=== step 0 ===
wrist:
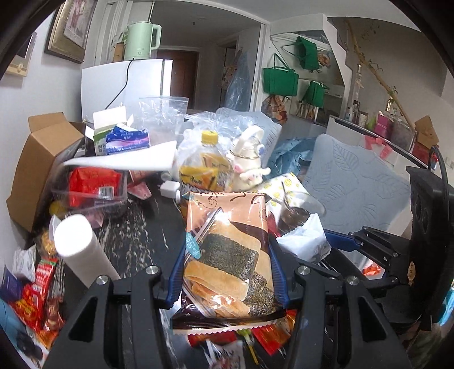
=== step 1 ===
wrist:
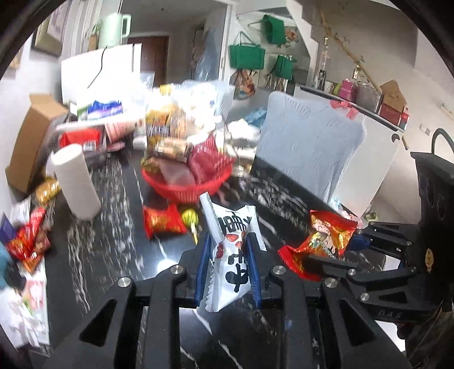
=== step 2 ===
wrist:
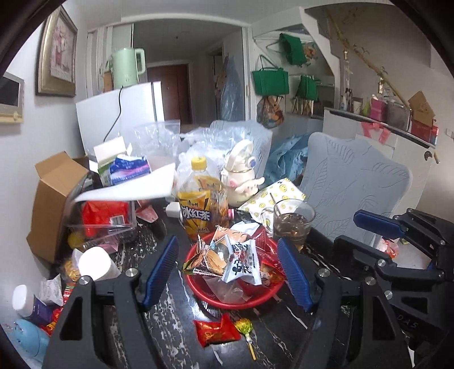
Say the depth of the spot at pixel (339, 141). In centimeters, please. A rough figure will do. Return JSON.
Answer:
{"answer_cm": 56}
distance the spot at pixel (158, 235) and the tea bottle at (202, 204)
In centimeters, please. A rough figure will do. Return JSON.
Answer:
{"answer_cm": 19}
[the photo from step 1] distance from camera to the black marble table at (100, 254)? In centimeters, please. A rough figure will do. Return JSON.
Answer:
{"answer_cm": 21}
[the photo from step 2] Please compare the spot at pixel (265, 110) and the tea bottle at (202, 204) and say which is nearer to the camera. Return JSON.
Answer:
{"answer": "tea bottle at (202, 204)"}
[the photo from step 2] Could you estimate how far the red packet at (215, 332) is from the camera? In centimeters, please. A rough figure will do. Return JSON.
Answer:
{"answer_cm": 20}
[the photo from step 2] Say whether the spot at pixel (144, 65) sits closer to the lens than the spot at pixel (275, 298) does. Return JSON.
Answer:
{"answer": false}
